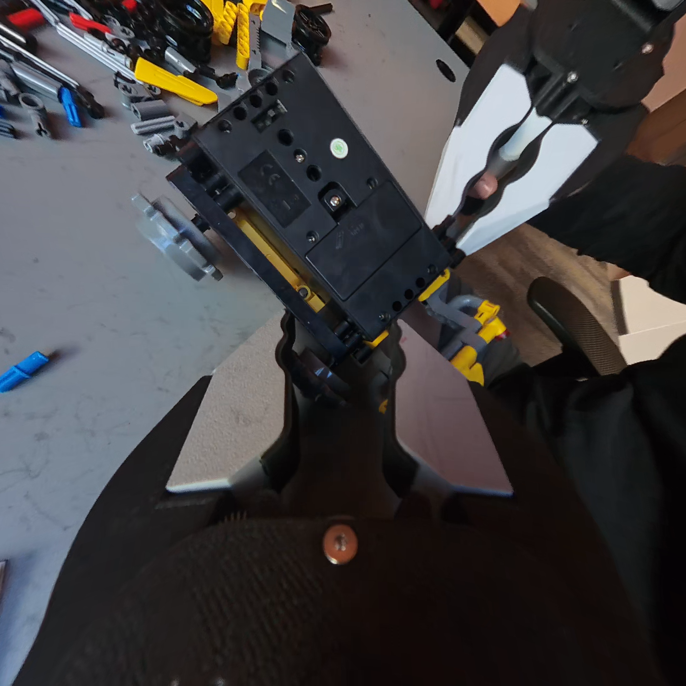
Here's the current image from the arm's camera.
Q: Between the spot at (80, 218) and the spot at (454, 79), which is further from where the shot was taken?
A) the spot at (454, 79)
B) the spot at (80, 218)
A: A) the spot at (454, 79)
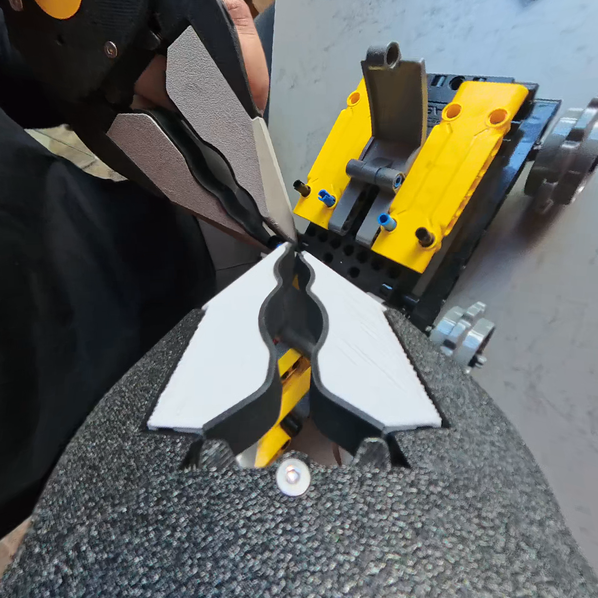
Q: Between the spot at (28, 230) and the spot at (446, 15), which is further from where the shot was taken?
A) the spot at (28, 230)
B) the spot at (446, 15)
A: A) the spot at (28, 230)
